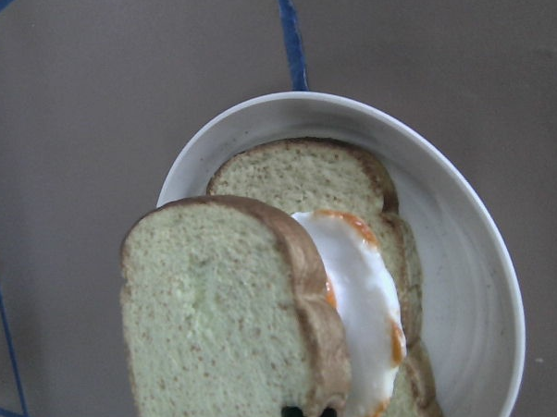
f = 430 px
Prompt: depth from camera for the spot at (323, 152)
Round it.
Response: 19cm

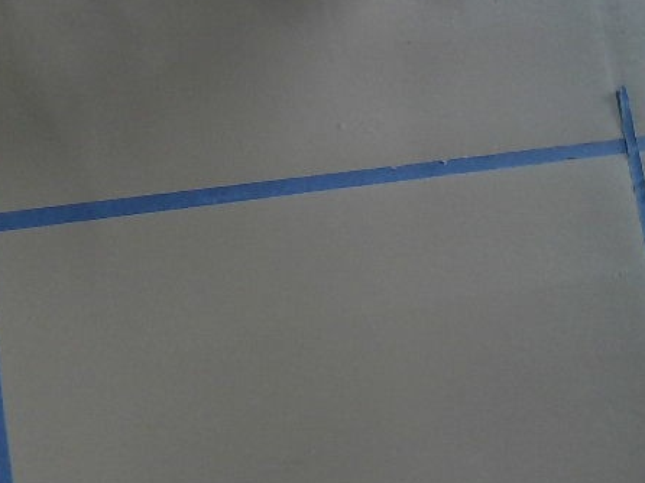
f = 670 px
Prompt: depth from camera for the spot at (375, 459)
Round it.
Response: 38cm

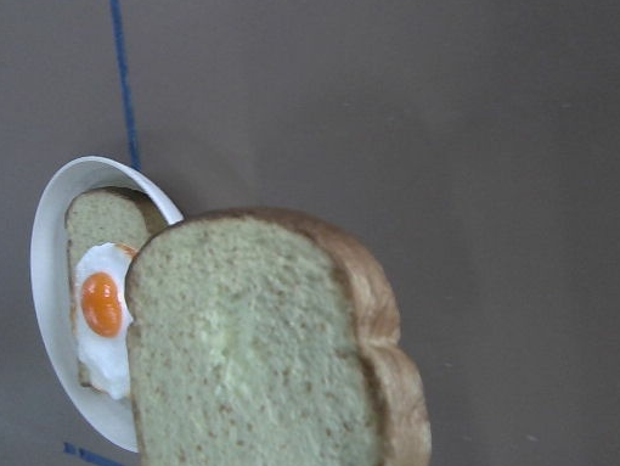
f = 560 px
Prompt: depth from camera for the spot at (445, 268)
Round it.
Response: 26cm

